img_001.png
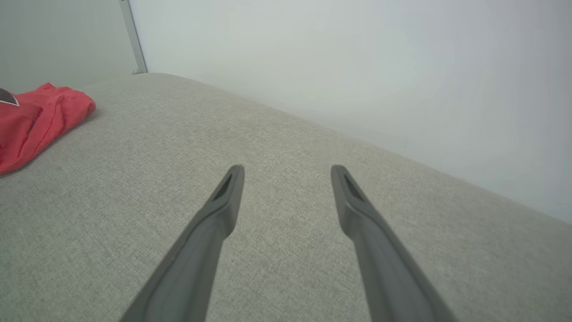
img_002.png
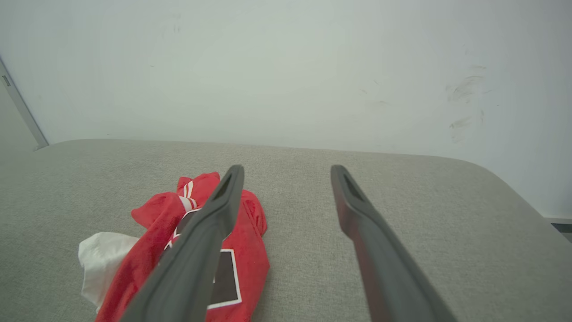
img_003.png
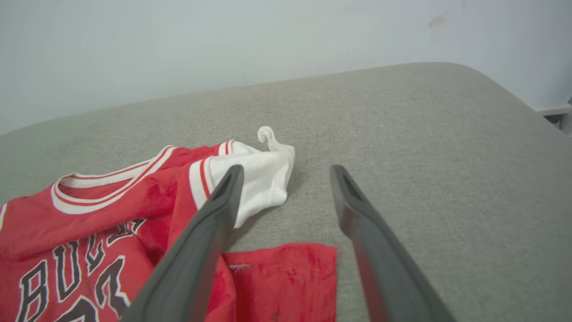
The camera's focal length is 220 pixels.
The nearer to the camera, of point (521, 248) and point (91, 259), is point (521, 248).
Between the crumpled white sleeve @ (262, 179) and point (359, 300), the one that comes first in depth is point (359, 300).
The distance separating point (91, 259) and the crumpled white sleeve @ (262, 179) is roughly 174mm.
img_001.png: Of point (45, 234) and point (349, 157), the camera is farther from point (349, 157).
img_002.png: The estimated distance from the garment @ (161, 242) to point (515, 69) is 786mm.
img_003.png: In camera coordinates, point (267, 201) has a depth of 203mm.
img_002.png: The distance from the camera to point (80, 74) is 667mm.
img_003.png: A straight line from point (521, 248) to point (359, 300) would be 136mm long.
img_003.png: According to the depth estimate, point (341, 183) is 93mm from the camera.
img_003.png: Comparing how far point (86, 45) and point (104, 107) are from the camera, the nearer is point (86, 45).
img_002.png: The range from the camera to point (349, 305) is 206mm.
